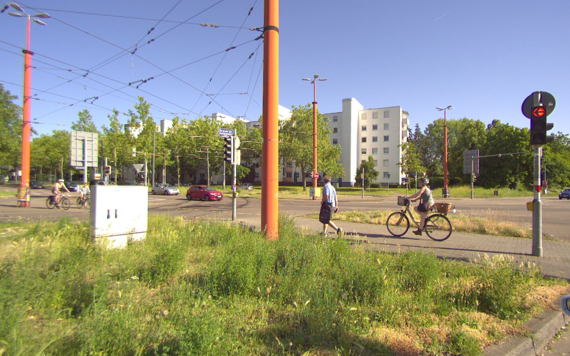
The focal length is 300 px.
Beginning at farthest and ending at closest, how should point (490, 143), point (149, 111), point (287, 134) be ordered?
point (490, 143) > point (287, 134) > point (149, 111)

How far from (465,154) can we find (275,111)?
42914 mm

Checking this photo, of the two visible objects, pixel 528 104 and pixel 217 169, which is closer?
pixel 528 104

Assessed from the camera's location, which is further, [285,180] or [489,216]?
[285,180]

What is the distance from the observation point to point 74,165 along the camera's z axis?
28767mm

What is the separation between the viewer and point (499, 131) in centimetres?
5782

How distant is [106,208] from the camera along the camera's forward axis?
6.60m

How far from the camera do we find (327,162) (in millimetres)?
56973

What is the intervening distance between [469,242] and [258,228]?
5492 millimetres

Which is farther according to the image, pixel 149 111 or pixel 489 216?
pixel 149 111

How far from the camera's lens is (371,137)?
254 feet

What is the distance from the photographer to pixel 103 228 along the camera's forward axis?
6580mm

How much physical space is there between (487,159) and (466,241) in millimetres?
60615

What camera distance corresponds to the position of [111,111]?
5058 centimetres

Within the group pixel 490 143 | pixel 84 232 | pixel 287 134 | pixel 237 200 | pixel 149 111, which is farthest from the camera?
pixel 490 143

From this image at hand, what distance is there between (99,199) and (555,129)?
304 feet

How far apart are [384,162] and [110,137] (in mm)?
57113

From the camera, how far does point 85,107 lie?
55.6 meters

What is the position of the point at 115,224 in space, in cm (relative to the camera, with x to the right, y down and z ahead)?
(-386, 101, 680)

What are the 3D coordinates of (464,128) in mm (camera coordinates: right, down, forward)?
(46303, -12299, 76483)

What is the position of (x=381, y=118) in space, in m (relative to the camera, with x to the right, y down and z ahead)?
(23.09, -13.54, 71.12)

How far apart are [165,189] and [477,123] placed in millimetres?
75139

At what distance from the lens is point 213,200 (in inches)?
1035
